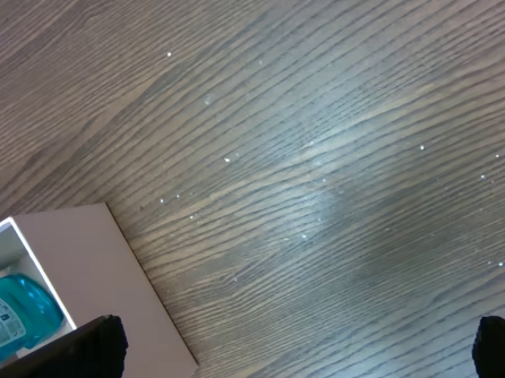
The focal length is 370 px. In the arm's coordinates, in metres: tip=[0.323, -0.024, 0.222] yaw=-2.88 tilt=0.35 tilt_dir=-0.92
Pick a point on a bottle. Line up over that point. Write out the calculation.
Bottle: at (5, 317)
Where the gripper would land: (332, 215)
Error right in the picture ~ -0.293 m
Error up in the picture ~ -0.094 m
Picture right, in the arm's axes = (cos(yaw), sin(yaw)) = (cos(-2.88), sin(-2.88)) = (-0.966, -0.259)
Picture up, in the arm's axes = (-sin(yaw), cos(yaw)) = (0.259, -0.966)
Move = error right * picture right + error up * picture up = -0.293 * (-0.966, -0.259) + (-0.094) * (0.259, -0.966) = (0.259, 0.167) m
Goal = tip + move = (0.323, -0.024) + (0.259, 0.167) = (0.582, 0.143) m
Distance to move = sqrt(0.259**2 + 0.167**2) = 0.308 m
Lined up before the move (within 0.02 m)? 0.308 >= 0.02, so no
